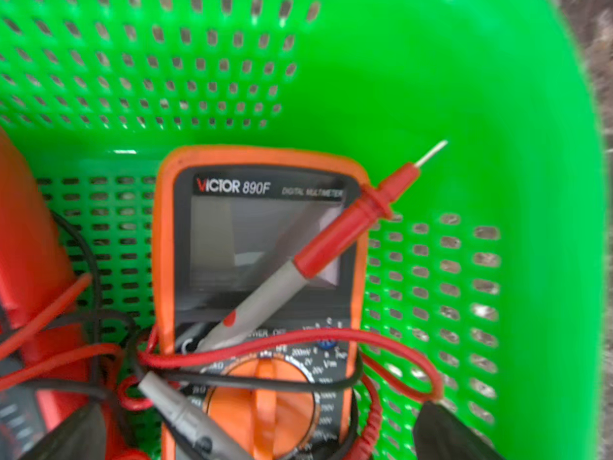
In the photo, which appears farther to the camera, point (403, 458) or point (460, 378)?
point (403, 458)

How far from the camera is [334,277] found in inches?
4.98

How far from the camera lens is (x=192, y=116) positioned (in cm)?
12.6

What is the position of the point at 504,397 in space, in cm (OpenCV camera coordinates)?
(5.5, 4.4, 10.2)

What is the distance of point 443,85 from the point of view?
0.10 m

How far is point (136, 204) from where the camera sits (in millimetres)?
144

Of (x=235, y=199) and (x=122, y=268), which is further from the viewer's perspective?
(x=122, y=268)

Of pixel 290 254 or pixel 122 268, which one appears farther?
pixel 122 268

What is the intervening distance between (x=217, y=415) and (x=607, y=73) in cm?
27.2

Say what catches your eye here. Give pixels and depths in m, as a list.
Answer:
- orange multimeter (224, 236): 0.113 m

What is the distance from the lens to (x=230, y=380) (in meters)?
0.11

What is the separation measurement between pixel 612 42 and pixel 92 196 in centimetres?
29.6

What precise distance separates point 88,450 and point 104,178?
0.10 metres

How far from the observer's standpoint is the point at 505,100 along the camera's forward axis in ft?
0.30

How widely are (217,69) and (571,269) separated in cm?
10.9

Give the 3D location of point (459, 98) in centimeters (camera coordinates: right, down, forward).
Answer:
(4.0, -3.3, 9.7)

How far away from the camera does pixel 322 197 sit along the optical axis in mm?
122

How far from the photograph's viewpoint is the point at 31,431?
0.09 meters
